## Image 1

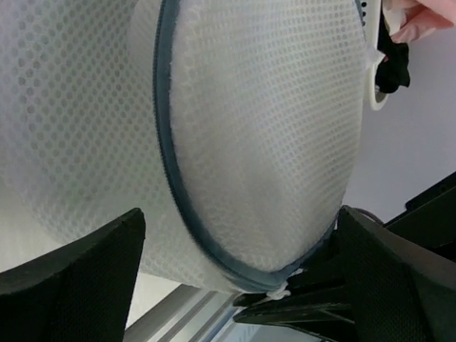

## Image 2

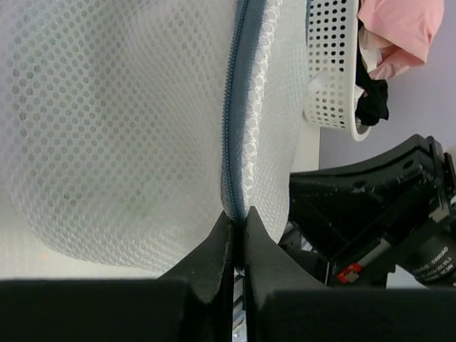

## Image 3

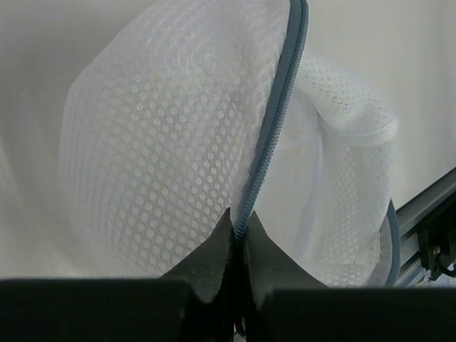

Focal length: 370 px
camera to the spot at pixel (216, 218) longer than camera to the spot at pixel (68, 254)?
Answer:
no
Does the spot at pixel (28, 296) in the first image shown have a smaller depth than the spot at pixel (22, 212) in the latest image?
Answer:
yes
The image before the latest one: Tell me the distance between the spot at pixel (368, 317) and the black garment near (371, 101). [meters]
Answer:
0.612 metres
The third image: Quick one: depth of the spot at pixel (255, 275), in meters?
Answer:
0.081 metres
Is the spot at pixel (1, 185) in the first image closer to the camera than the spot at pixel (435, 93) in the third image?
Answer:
yes
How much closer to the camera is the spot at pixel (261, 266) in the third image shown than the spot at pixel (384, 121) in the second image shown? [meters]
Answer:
0.632 metres
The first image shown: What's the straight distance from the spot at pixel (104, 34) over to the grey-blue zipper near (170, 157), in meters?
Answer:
0.076 metres
